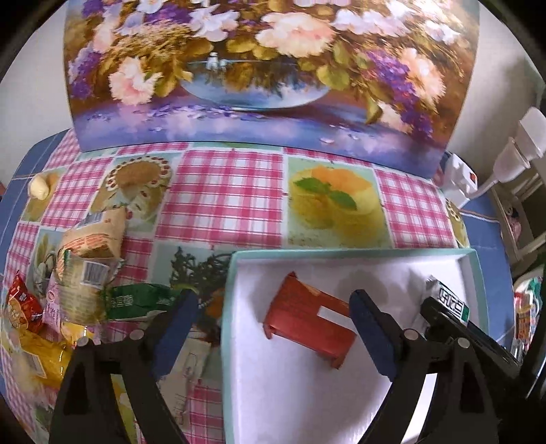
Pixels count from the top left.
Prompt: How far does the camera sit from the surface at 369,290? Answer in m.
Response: Approximately 0.173m

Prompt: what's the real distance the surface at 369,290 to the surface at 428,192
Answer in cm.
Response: Approximately 19.5cm

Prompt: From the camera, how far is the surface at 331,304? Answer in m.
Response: Approximately 0.142m

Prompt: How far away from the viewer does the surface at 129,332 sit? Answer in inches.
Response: Approximately 5.6in

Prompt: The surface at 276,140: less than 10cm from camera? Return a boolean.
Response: False

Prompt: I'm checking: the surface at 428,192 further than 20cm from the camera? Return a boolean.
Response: True

